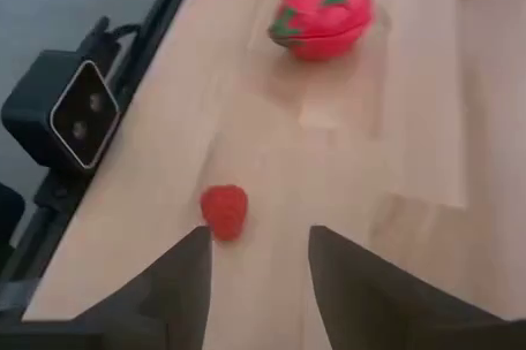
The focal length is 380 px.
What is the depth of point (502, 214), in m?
0.187
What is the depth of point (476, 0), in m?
0.270
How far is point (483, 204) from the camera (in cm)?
19.0
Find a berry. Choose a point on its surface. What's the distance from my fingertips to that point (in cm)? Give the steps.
Where the fingertips would meet: pixel (266, 237), depth ≈ 10.9 cm
Berry: pixel (224, 211), depth ≈ 17.6 cm
Ahead = object depth - fingertip depth = 17.6 - 10.9 = 6.7 cm
Right of the fingertips ≈ -1.3 cm
Down from the fingertips ≈ -0.1 cm
Distance = √(ahead² + right² + down²) = √(6.7² + (-1.3)² + (-0.1)²) = 6.8 cm
